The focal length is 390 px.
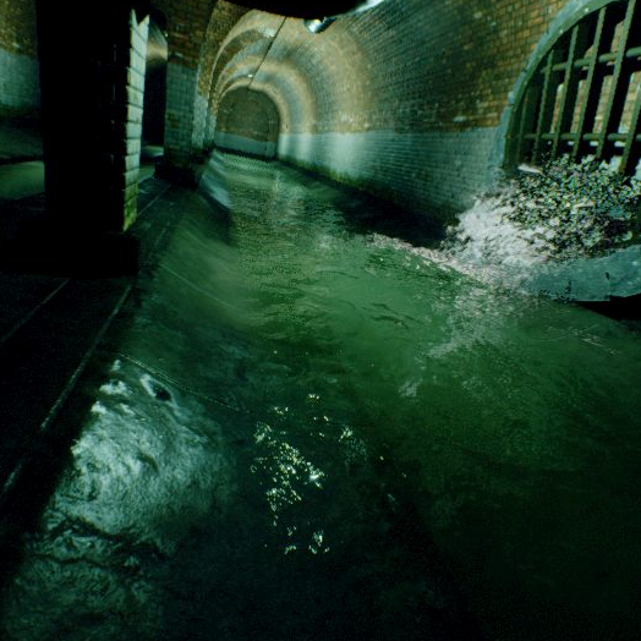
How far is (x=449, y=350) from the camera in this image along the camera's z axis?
3609 mm

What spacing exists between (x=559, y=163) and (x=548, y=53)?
4.00 ft

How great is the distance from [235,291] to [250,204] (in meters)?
5.59

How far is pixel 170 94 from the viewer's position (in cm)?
620

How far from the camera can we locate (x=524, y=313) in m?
4.37

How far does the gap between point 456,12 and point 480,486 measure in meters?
7.46

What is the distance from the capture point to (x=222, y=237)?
4694 mm

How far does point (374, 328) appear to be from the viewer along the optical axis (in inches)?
146

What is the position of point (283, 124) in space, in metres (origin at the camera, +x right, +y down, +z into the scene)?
(-2.63, -13.67, 26.38)

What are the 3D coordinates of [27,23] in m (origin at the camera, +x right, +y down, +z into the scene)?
(-8.01, -8.11, 10.12)

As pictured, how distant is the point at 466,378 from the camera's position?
3160 mm

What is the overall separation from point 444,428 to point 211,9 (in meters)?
7.08

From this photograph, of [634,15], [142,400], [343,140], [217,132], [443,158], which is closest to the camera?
[142,400]

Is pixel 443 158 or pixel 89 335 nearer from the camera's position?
pixel 89 335

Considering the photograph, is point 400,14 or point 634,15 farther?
point 400,14

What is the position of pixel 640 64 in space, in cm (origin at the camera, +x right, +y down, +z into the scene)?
(325, -262, 389)

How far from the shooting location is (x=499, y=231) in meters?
5.33

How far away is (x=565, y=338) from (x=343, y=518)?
332 cm

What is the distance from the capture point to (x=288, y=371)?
7.87ft

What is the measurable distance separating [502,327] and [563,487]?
212 centimetres

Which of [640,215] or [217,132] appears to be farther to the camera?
[217,132]

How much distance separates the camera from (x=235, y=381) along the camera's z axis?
2076mm

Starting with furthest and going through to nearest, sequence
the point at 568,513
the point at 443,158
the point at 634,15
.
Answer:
the point at 443,158, the point at 634,15, the point at 568,513
